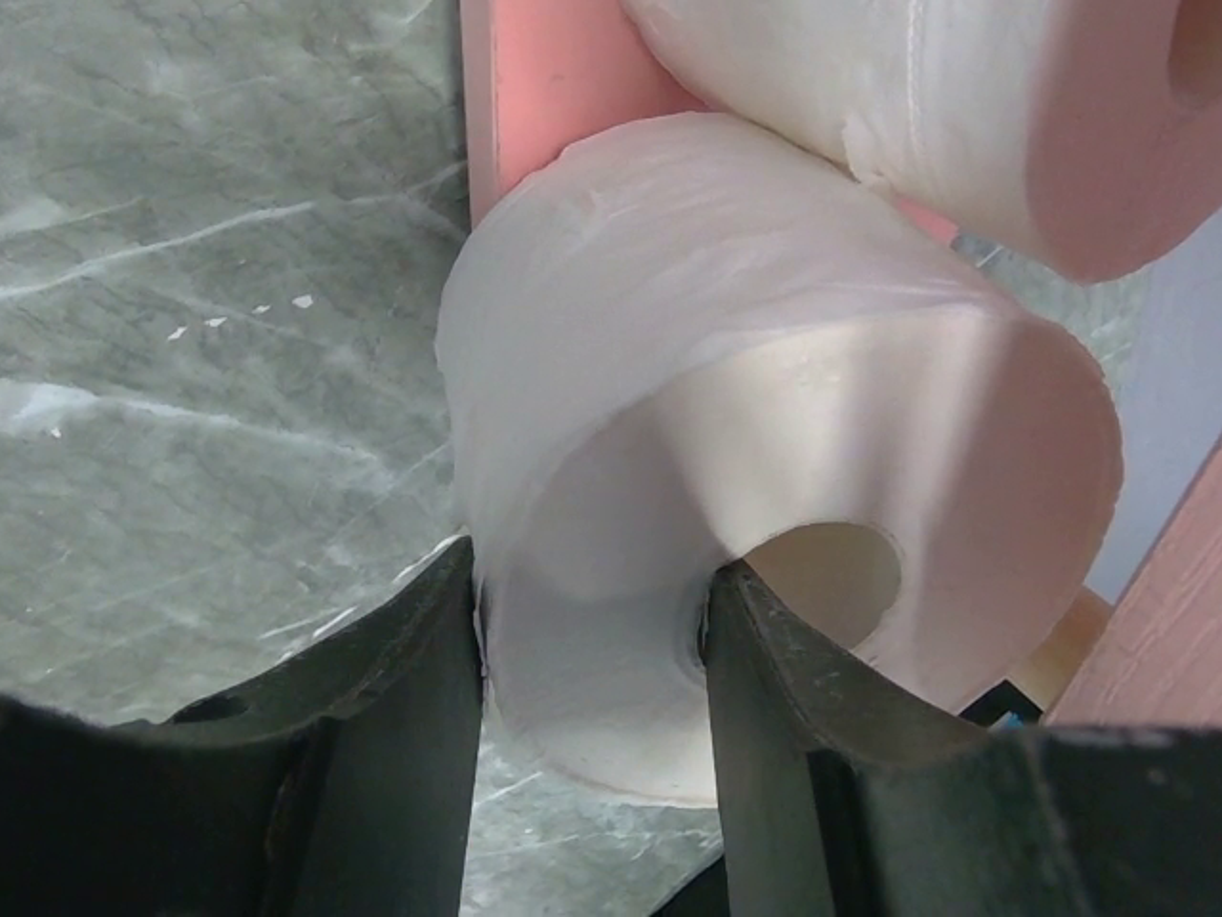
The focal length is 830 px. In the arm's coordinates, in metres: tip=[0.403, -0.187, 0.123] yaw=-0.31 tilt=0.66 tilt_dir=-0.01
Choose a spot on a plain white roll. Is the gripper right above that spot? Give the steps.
Plain white roll: at (739, 367)
Going straight down, the gripper lands at: (422, 363)
Gap right in the picture ≈ 0.008 m
Gap up in the picture ≈ 0.049 m
Picture right, in the arm's axes = (cos(yaw), sin(yaw)) = (cos(-0.31), sin(-0.31)) = (0.952, -0.305)
Picture up, in the arm's axes = (-sin(yaw), cos(yaw)) = (0.305, 0.952)
Move = gap right * picture right + gap up * picture up = 0.008 * (0.952, -0.305) + 0.049 * (0.305, 0.952) = (0.023, 0.044) m
New position = tip + move = (0.403, -0.187) + (0.023, 0.044) = (0.426, -0.143) m
Length of the move = sqrt(0.023^2 + 0.044^2) = 0.050 m
Lined up (within 0.02 m)? 0.050 >= 0.02, so no
